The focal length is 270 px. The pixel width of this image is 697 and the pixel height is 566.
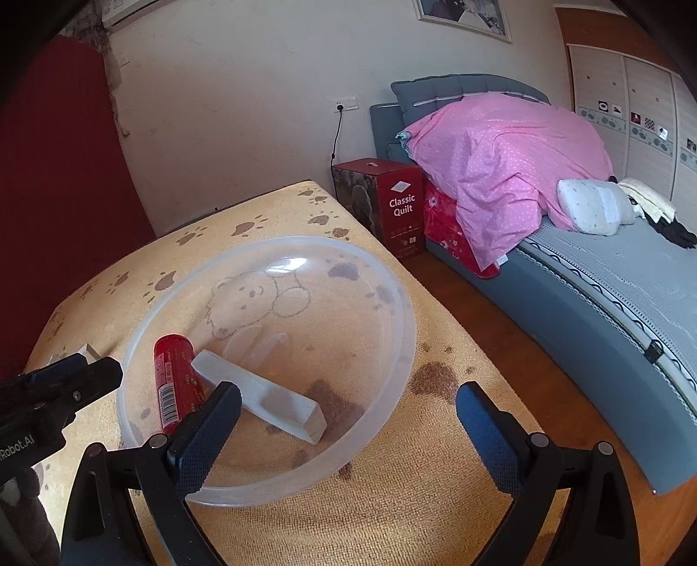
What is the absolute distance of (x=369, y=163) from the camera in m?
1.38

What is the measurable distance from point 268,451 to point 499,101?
1.69 meters

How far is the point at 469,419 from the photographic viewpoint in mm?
96

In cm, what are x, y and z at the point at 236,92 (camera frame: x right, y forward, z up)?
(-65.2, 107.1, 124.0)

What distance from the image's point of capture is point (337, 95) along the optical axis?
1.28 m

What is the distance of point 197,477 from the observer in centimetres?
6.4

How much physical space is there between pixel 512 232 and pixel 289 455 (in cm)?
103.4

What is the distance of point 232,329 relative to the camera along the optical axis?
0.706 feet

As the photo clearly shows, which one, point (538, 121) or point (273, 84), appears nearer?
point (538, 121)

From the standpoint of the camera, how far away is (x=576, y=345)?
68.1cm

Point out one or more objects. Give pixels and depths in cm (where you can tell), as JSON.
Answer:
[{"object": "red quilt box", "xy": [392, 205], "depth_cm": 125.3}, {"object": "bed", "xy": [610, 279]}, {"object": "white block", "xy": [266, 396], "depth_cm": 12.8}, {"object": "wooden floor", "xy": [501, 331], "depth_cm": 98.9}, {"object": "clear plastic bowl", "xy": [392, 383]}, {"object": "pink duvet", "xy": [514, 161], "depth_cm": 74.1}]

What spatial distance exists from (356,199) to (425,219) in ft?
1.27

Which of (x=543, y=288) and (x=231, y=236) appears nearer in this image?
(x=231, y=236)

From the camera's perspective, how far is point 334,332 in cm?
19.6

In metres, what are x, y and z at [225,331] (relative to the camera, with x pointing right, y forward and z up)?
(-0.107, 0.214, -0.021)

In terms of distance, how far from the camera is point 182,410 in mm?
132

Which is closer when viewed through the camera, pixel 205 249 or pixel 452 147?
pixel 205 249

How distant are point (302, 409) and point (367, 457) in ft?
0.15
